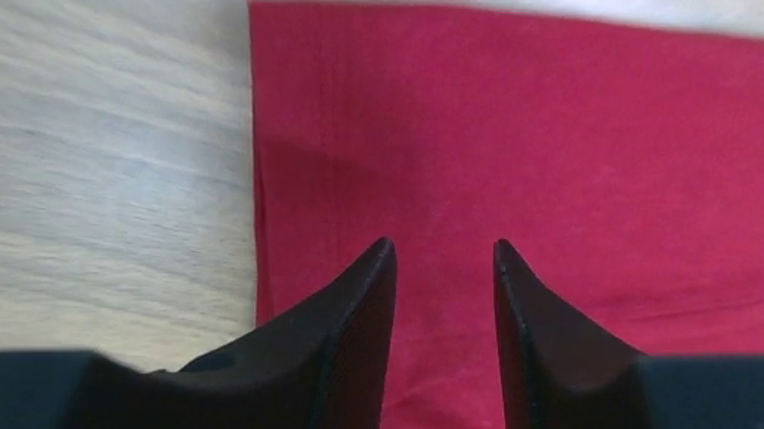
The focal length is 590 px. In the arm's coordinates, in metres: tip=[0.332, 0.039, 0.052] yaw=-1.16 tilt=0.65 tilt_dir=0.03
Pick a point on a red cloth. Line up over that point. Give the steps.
Red cloth: at (722, 193)
Going straight down, the gripper lands at: (412, 205)
Gap right in the picture ~ 0.114 m
Gap up in the picture ~ -0.006 m, ignoring height (the point only appears above the landing spot because of the viewpoint)
Picture right, in the arm's axes = (cos(yaw), sin(yaw)) = (cos(-1.16), sin(-1.16)) = (0.399, -0.917)
Picture up, in the arm's axes = (-sin(yaw), cos(yaw)) = (0.917, 0.399)
Move = gap right * picture right + gap up * picture up = 0.114 * (0.399, -0.917) + (-0.006) * (0.917, 0.399) = (0.040, -0.107) m
New position = tip + move = (0.332, 0.039) + (0.040, -0.107) = (0.372, -0.068) m
Distance to move = sqrt(0.040**2 + (-0.107)**2) = 0.114 m
Lined up before moving (within 0.02 m)? 0.114 >= 0.02, so no
